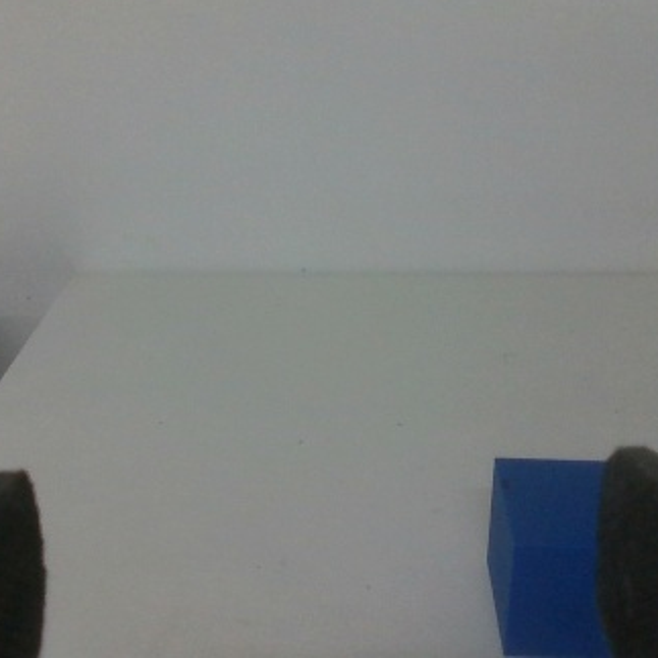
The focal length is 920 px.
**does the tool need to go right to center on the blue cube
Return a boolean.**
true

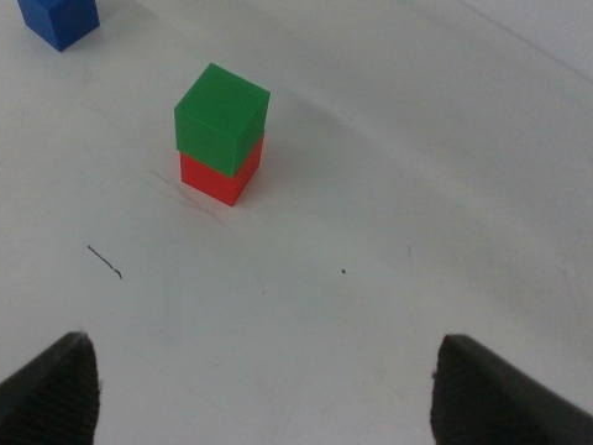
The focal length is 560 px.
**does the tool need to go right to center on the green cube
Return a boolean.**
false

